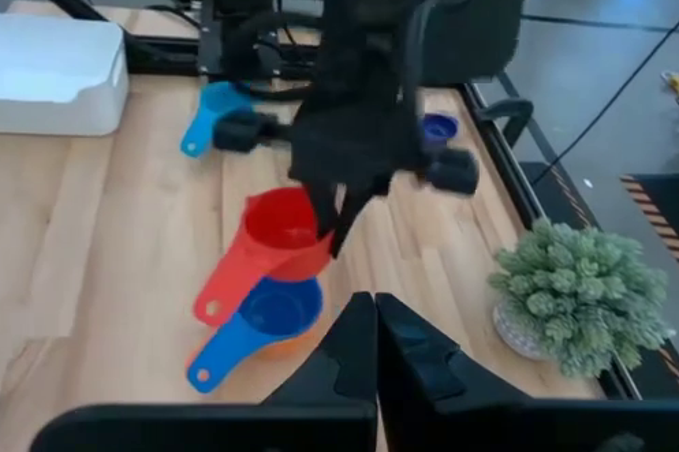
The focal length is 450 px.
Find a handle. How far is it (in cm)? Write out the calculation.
Pixel: (238, 340)
Opposite edges: (189, 379), (253, 329)
Apparent size = √((253 - 189)² + (379 - 329)²) = 81 px
True size ≈ 6.6 cm
Depth = focal length · true size / apparent size = 450 · 6.6 / 81 = 36.7 cm
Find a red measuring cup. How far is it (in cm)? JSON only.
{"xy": [272, 231], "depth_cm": 32.1}
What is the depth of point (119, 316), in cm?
43.1
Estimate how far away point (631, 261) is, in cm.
39.3
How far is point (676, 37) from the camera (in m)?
3.129
